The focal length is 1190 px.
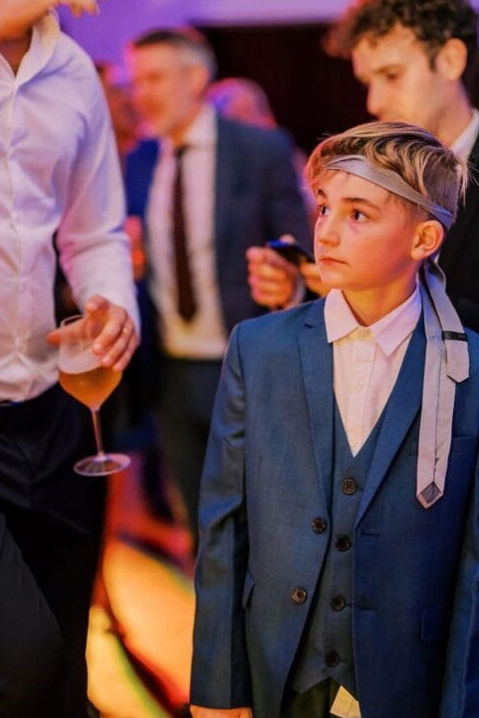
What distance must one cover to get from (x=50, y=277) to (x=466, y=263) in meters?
0.86

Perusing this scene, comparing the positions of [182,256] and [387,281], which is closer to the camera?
[387,281]

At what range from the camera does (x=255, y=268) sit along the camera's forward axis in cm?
250

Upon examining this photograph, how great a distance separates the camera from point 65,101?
2.31 m

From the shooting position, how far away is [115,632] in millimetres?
3787

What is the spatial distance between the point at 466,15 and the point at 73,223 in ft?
3.15

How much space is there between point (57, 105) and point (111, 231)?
1.13 ft

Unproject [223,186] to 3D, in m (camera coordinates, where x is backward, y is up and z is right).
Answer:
(-4.11, 0.60, -0.06)

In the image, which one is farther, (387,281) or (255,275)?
(255,275)

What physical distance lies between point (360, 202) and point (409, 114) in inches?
25.3

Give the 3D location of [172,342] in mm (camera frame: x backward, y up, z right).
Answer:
(-4192, 58, -235)

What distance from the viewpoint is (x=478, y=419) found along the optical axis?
1.92 meters

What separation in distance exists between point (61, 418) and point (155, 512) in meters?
3.09

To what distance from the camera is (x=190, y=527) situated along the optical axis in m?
4.00

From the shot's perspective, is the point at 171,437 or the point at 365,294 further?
the point at 171,437

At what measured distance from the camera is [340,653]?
6.39ft

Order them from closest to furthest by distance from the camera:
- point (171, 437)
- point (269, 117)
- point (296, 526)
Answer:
point (296, 526), point (171, 437), point (269, 117)

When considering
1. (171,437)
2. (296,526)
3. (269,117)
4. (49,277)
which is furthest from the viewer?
(269,117)

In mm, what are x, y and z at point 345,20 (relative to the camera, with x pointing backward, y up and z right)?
(-2621, 745, 232)

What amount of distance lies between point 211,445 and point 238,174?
224 cm

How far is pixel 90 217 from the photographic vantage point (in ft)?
8.24

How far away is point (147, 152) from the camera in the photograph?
4361 millimetres

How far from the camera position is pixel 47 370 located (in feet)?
7.62
